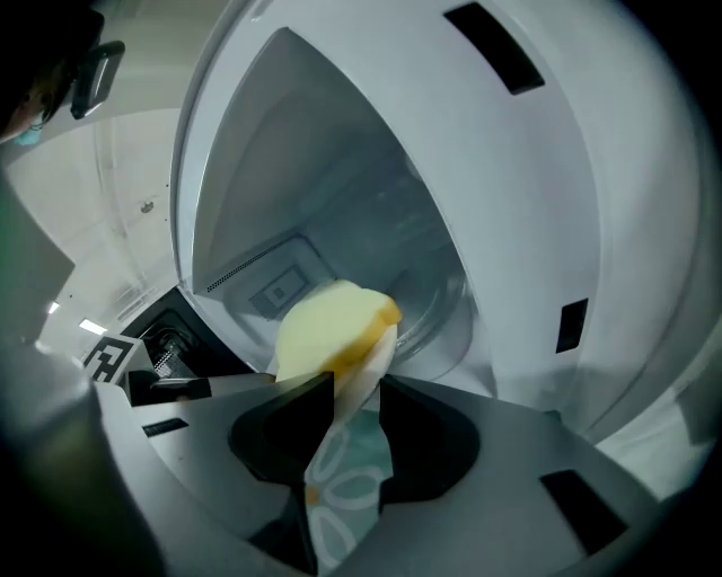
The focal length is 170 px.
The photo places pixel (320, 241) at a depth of 14.9in.
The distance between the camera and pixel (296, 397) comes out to 2.5in.
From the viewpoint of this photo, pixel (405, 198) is 10.6in away.
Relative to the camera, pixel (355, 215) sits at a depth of 12.6in.
